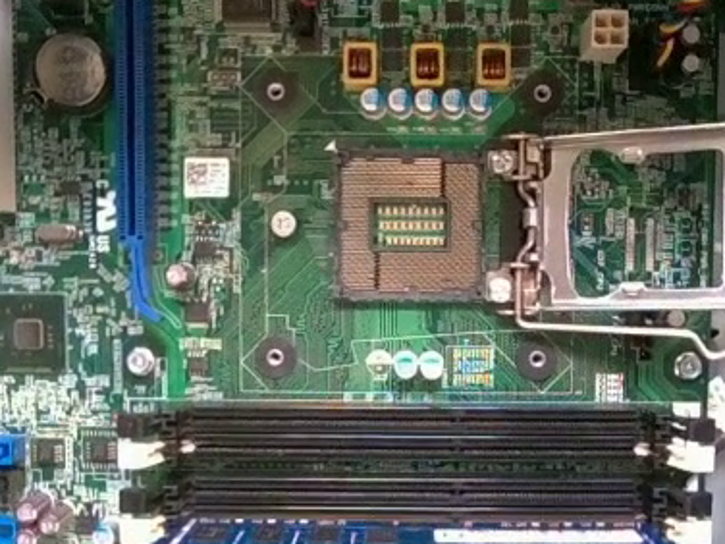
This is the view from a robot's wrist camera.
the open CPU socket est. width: 4 cm
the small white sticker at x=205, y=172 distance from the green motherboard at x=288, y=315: 5 cm
